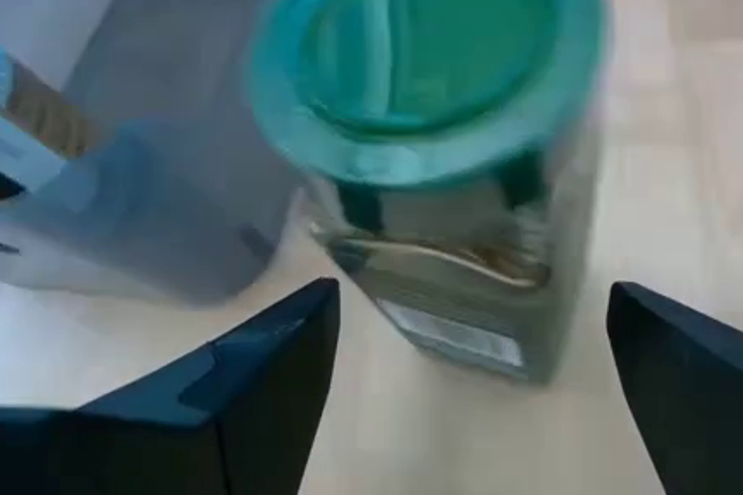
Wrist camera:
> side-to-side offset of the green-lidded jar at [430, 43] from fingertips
left 9mm
